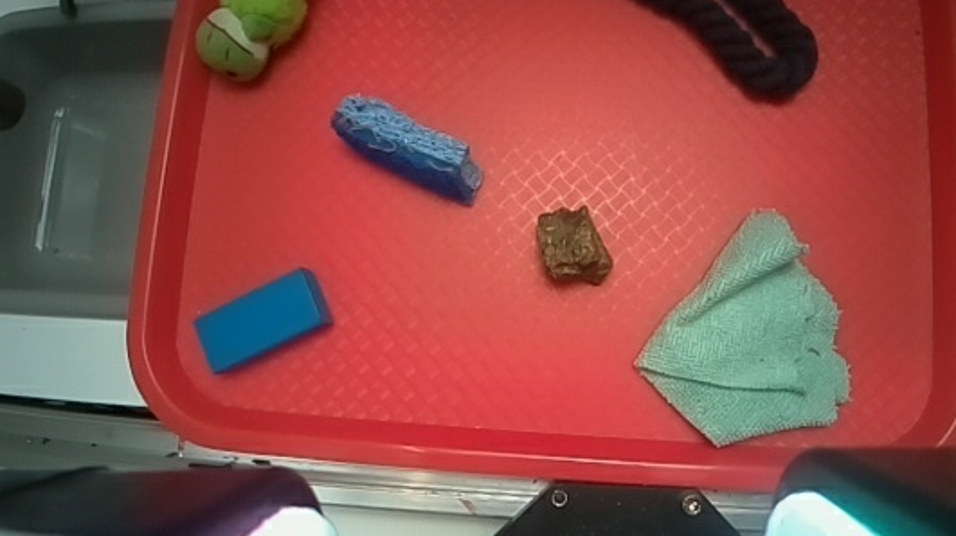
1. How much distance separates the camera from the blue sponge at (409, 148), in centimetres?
Measured from the camera, the blue sponge at (409, 148) is 31.3 cm away.
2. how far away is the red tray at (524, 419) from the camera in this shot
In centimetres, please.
The range from the camera to the red tray at (524, 419) is 31.9 cm.
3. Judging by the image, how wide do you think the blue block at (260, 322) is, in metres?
To fit around the blue block at (260, 322), the fingers should spread 0.035 m.
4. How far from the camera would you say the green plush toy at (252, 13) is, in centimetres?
The green plush toy at (252, 13) sits 32.3 cm from the camera.
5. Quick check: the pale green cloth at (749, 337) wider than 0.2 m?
No
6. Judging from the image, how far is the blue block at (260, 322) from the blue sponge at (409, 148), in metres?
The estimated distance from the blue sponge at (409, 148) to the blue block at (260, 322) is 0.124 m.
